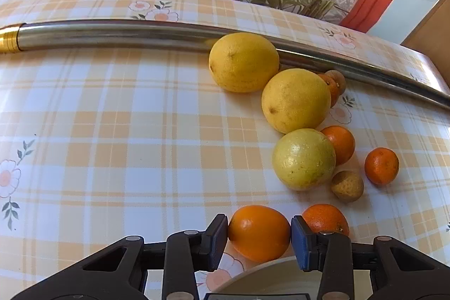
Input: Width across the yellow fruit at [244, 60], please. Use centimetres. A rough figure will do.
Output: Approximately 6 centimetres
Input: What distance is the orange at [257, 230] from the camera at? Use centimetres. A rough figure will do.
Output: Approximately 14 centimetres
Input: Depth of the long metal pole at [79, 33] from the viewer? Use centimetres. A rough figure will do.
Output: Approximately 19 centimetres
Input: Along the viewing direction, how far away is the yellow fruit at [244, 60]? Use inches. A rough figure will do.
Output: Approximately 8 inches
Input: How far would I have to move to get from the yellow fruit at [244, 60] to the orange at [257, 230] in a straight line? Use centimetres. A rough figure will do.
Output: Approximately 13 centimetres
